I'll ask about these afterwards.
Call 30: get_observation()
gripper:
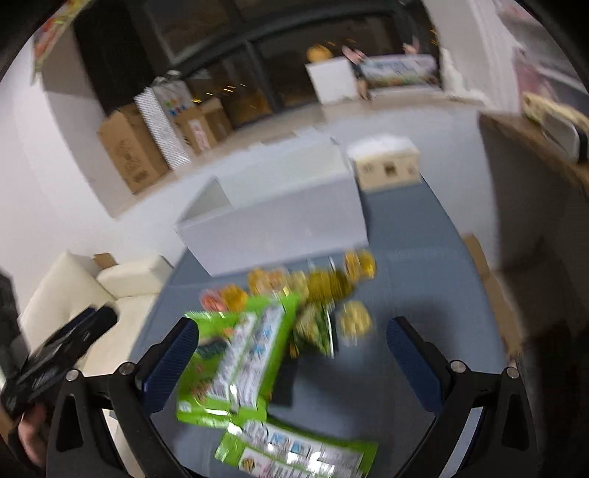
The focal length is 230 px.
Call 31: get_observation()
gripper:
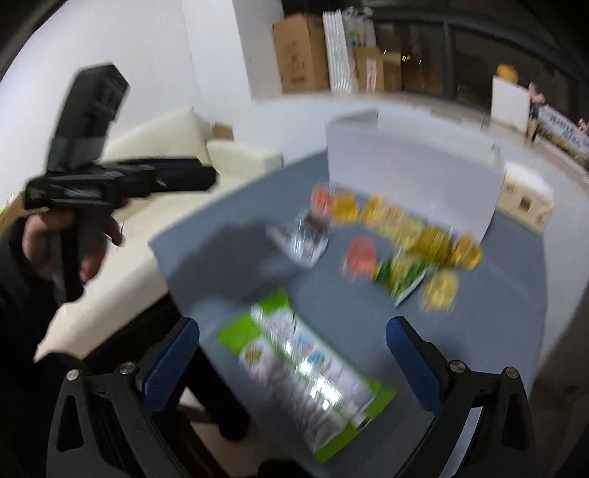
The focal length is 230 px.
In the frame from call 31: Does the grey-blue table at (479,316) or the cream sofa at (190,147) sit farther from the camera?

The cream sofa is farther.

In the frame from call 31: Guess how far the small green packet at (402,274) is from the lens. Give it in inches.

That's 7.9 in.

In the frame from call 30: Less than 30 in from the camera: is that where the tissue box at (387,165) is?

yes

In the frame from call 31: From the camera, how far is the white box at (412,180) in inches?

I'd estimate 10.8 in.

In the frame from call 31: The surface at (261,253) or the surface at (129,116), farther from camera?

The surface at (129,116) is the more distant one.

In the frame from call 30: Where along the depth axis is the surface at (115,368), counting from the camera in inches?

About 24.9 in from the camera.

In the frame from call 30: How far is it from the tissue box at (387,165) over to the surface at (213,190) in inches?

I'd say 14.3 in.

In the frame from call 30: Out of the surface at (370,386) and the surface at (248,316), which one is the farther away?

The surface at (248,316).

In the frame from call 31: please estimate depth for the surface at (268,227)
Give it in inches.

The camera is 12.9 in from the surface at (268,227).

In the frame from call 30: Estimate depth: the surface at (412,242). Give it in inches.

Maybe 11.5 in.

